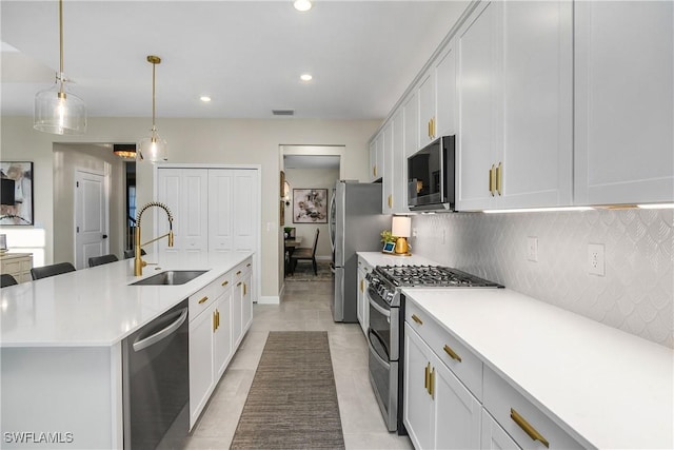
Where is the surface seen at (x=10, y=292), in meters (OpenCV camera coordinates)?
(-1.72, 0.36, 1.78)

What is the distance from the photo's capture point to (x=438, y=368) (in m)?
1.46

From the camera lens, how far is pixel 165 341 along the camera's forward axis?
1.56 meters

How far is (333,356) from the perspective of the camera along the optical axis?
3186 millimetres

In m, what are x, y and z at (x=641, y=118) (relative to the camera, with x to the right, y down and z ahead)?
(0.77, -0.27, 0.85)

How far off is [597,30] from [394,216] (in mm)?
3141

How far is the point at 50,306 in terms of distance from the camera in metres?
1.54

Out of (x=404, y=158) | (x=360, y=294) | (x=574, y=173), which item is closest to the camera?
(x=574, y=173)

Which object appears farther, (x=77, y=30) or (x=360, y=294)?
(x=360, y=294)

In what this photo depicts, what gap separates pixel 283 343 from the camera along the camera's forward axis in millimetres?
3500

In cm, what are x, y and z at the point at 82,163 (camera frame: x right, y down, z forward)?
(-438, -105, 581)

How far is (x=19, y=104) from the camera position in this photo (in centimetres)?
446

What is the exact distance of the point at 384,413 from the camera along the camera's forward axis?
213 centimetres

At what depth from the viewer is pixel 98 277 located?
226cm

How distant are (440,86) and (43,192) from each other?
5.71 metres

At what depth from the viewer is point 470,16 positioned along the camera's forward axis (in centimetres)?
179

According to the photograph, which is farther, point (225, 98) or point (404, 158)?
point (225, 98)

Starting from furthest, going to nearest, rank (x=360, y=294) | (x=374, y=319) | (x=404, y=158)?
(x=360, y=294), (x=404, y=158), (x=374, y=319)

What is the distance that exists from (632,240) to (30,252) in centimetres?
668

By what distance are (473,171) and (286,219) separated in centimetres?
812

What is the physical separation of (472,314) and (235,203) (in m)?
4.31

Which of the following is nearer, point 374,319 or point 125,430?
point 125,430

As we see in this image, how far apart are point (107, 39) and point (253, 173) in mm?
2531
